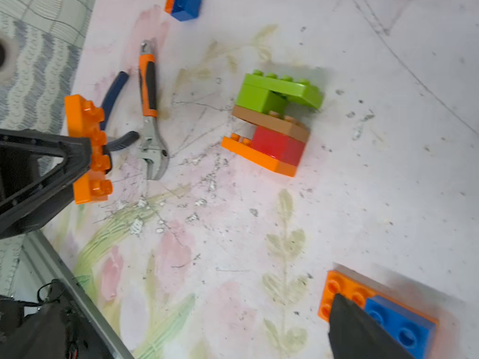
> Suppose we store range-from-camera for the long orange lego brick located at (80, 117) and the orange-handled wrench located at (150, 109). Which gets the maximum of the two ranges, the orange-handled wrench located at (150, 109) or the long orange lego brick located at (80, 117)?
(a) the orange-handled wrench
(b) the long orange lego brick
a
> If a depth image from this camera shows near things brighter, would the orange-handled wrench located at (150, 109) appear darker than the long orange lego brick located at (80, 117)?
(a) yes
(b) no
a
> Laying a cloth over one half of the frame, right or left, which half leaves the long orange lego brick located at (80, 117) uncovered?
(a) left
(b) right
b
